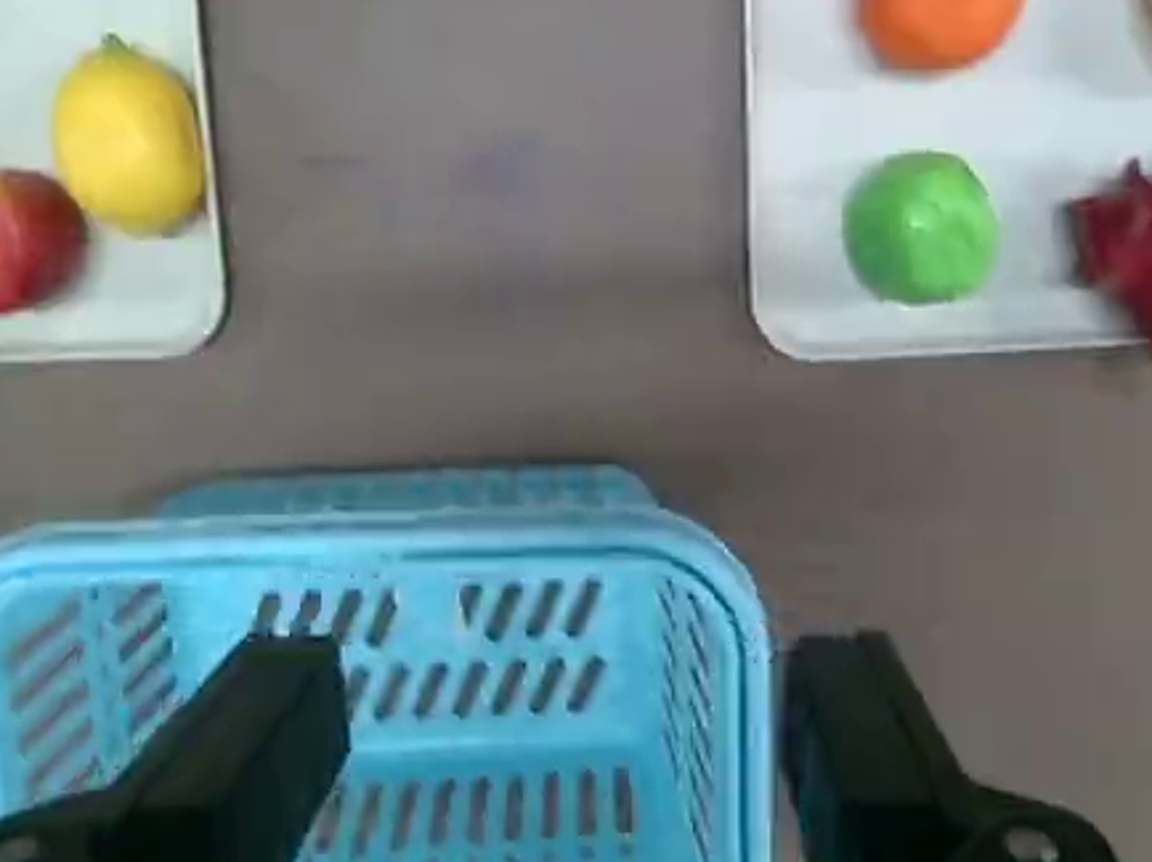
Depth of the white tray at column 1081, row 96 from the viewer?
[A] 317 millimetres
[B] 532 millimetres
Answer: B
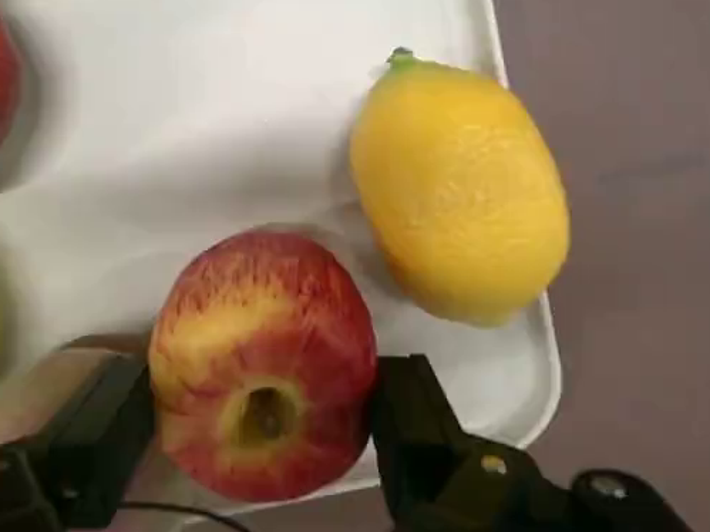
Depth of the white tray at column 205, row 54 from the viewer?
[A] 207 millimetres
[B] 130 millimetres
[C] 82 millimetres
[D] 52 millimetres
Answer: A
